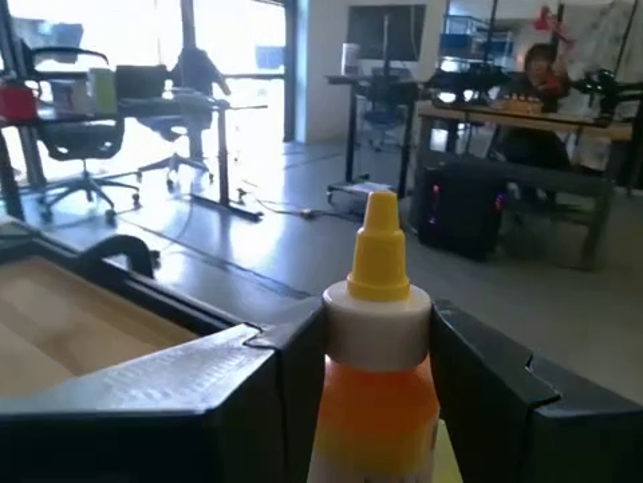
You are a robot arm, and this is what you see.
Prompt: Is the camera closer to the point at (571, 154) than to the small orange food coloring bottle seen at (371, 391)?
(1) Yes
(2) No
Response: (2) No

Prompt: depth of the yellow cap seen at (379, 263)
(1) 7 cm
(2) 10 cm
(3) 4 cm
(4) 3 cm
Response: (2) 10 cm

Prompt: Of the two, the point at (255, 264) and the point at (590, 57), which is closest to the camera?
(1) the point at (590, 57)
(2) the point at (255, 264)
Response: (2) the point at (255, 264)

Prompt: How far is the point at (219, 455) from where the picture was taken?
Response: 4 cm

